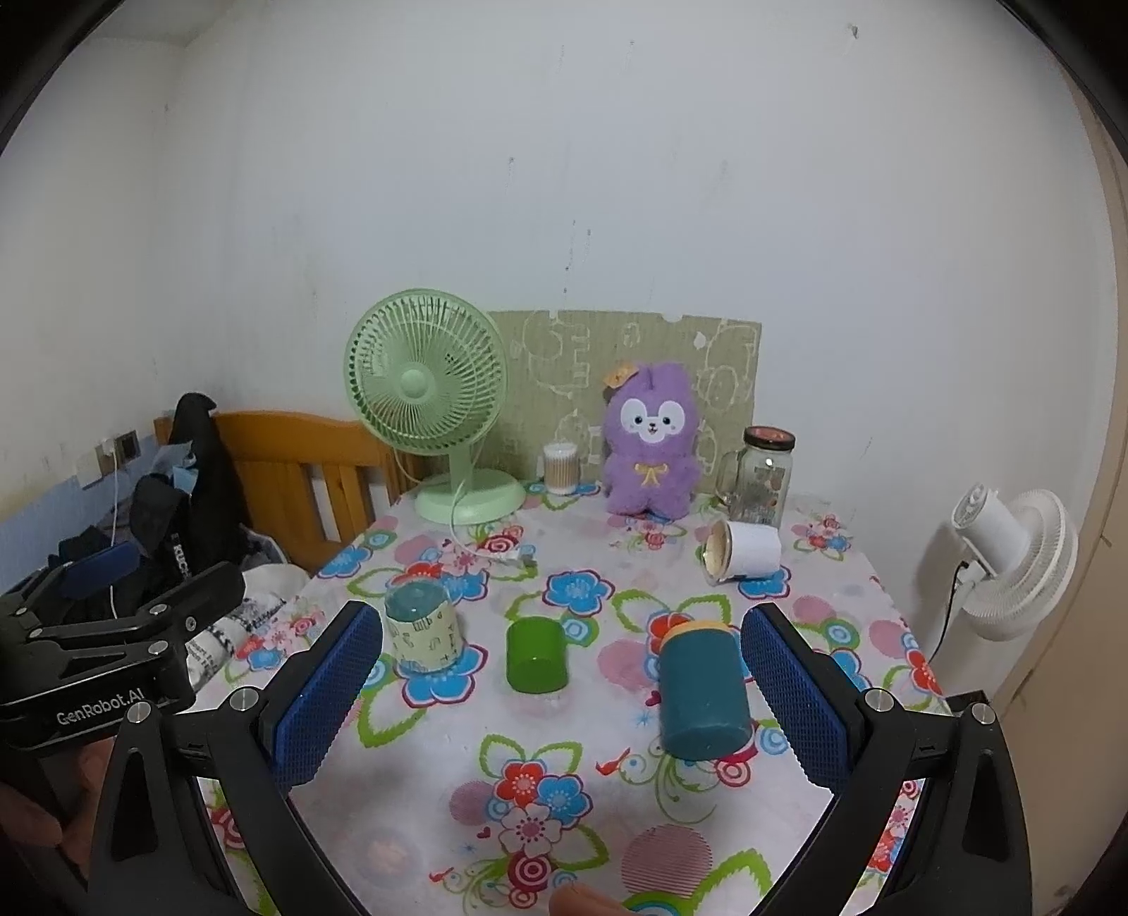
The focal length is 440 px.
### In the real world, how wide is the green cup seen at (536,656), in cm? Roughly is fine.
The green cup seen at (536,656): about 5 centimeters.

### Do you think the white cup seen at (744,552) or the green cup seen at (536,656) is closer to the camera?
The green cup is nearer the lens.

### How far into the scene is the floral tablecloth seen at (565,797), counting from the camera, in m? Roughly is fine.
It's roughly 0.24 meters from the lens.

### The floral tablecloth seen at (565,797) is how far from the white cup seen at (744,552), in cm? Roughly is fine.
That's roughly 31 centimeters.

